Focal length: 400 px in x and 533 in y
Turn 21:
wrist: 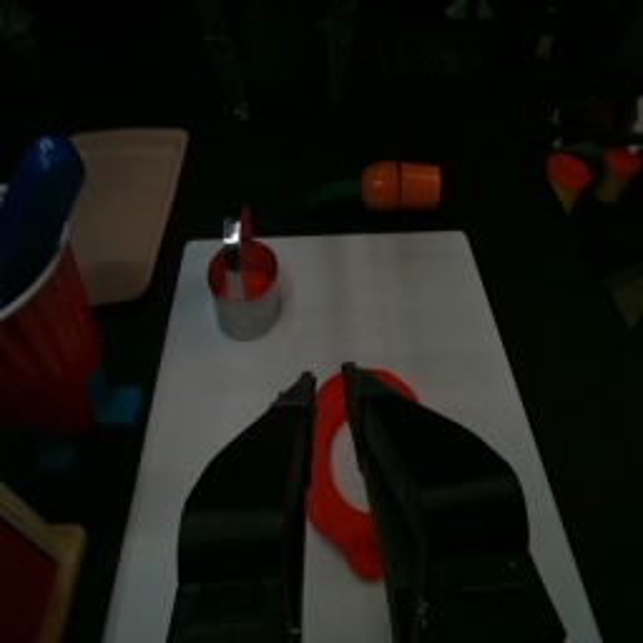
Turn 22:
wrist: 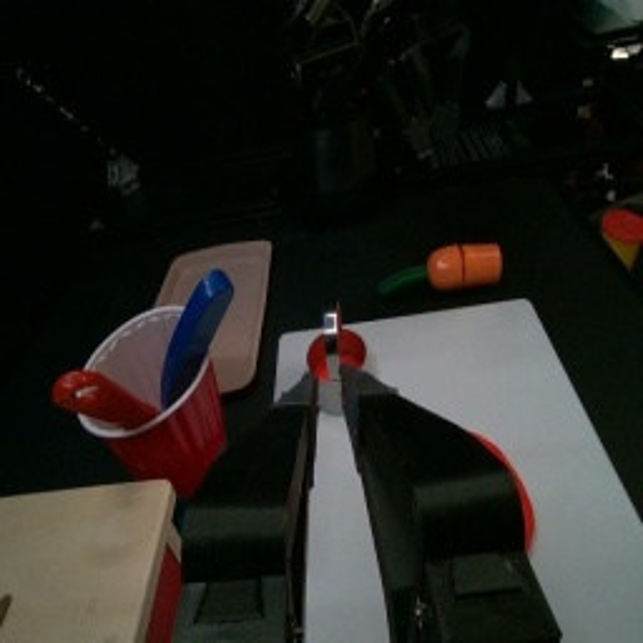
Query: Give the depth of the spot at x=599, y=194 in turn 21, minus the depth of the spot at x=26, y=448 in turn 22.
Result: 30.4 cm.
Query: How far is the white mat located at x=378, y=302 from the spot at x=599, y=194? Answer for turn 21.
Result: Approx. 58.9 cm.
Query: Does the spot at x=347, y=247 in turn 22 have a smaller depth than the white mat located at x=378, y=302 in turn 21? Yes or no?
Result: No.
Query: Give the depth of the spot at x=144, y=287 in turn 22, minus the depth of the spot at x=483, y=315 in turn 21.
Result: 19.6 cm.
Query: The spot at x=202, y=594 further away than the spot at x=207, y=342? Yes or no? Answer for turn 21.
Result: No.
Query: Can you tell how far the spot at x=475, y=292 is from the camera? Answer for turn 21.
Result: Approx. 32.2 cm.
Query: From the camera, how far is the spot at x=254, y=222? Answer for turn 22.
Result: Approx. 55.5 cm.
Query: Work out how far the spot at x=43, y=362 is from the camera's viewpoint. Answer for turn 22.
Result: Approx. 44.8 cm.
